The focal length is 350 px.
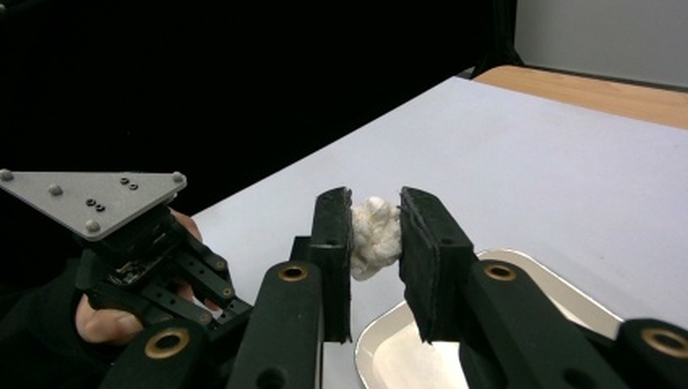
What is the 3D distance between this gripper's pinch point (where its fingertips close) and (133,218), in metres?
0.146

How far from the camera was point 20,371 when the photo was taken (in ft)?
0.847

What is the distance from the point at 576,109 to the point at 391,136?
0.742 ft

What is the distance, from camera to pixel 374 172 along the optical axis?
1.476ft

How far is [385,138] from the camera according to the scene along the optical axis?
50.9 cm

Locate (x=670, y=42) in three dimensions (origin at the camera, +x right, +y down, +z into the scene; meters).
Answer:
(0.697, -0.322, 0.748)

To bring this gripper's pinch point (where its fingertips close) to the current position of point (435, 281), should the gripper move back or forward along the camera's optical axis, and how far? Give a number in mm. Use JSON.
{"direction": "back", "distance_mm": 38}

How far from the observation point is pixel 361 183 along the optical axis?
440mm

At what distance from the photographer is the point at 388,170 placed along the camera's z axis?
0.441 m

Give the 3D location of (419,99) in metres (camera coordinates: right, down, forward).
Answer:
(0.124, -0.154, 0.573)

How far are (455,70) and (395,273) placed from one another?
1082mm

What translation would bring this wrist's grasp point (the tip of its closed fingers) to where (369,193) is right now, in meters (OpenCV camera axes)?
(0.022, -0.007, 0.305)

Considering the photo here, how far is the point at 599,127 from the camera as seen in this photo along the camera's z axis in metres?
0.369

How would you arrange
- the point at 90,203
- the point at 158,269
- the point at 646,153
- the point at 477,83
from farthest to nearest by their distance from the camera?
the point at 477,83
the point at 646,153
the point at 158,269
the point at 90,203

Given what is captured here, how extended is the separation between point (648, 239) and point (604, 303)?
0.069 meters

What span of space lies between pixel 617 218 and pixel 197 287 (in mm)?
324

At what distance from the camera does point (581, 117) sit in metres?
0.393

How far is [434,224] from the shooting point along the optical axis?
0.081 meters

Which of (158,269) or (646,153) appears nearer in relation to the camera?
(158,269)

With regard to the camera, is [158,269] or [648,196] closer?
[158,269]

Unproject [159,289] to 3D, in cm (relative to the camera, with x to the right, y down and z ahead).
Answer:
(-11.6, 6.0, 22.2)

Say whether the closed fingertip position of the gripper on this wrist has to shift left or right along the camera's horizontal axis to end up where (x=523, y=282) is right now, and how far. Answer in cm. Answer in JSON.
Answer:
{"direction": "right", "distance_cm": 2.5}

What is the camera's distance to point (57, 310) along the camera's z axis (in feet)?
0.811

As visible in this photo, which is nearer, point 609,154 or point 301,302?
point 301,302

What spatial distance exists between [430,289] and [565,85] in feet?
1.773

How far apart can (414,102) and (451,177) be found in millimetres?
221

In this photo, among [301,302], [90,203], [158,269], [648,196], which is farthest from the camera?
[648,196]
